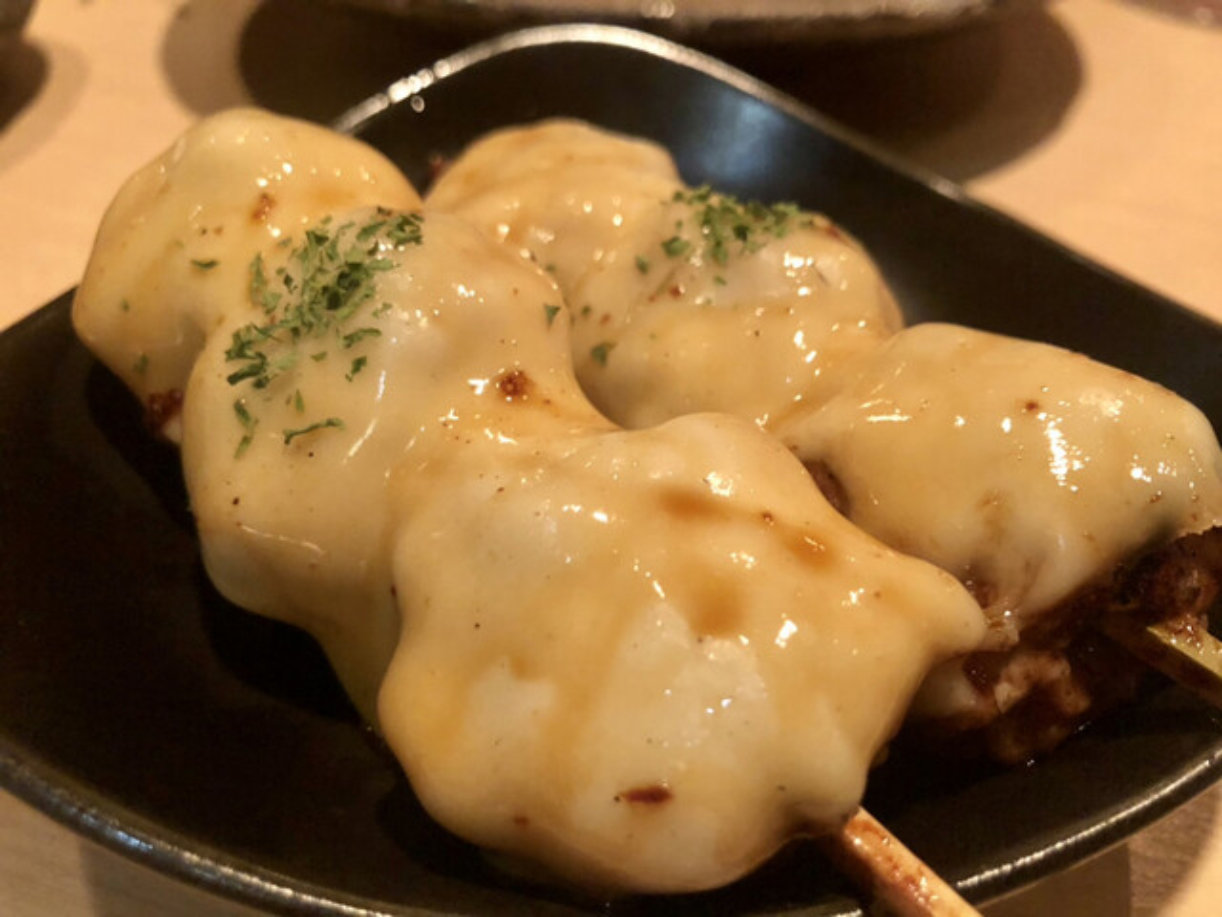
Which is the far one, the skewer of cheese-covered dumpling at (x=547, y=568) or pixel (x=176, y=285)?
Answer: Pixel (x=176, y=285)
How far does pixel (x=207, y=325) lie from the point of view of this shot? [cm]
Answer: 24.2 centimetres
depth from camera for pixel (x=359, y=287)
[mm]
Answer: 232 millimetres
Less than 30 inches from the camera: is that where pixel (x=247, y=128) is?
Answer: Yes
